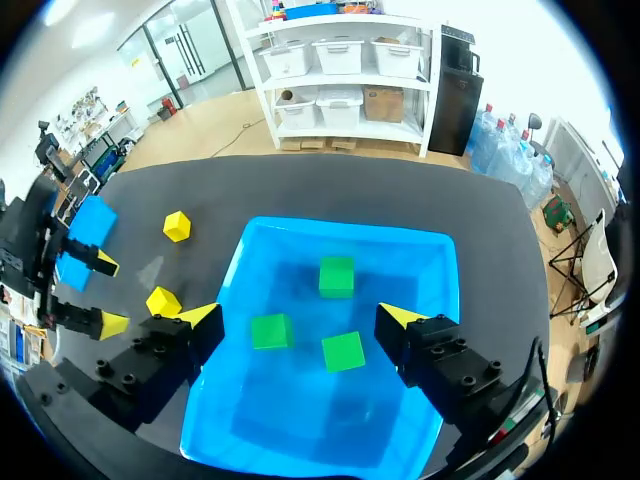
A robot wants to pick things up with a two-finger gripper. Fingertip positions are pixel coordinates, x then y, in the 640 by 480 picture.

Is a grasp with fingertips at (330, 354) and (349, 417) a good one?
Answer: No

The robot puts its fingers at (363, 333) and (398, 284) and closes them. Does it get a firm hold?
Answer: No

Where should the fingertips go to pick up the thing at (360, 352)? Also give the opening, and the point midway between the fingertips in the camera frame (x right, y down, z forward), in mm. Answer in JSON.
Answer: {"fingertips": [[315, 357], [372, 345]], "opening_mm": 51, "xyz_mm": [32, 104, 162]}

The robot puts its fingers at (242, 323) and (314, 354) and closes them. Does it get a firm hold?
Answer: No

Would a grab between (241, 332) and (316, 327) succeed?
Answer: No

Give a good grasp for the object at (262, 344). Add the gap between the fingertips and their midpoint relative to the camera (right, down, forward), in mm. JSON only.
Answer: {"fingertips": [[289, 303], [289, 366]], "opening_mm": 62, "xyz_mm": [-17, 94, 180]}

